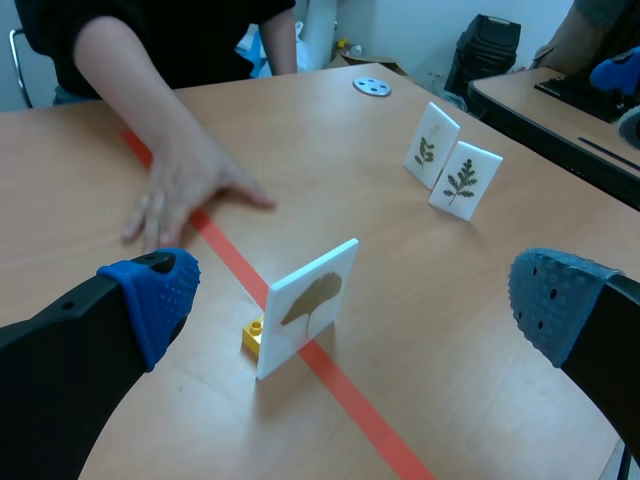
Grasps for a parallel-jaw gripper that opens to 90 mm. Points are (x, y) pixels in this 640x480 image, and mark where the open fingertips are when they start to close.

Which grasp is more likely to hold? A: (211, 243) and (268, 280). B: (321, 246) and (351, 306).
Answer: B

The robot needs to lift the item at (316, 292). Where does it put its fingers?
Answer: [[288, 267], [342, 309]]

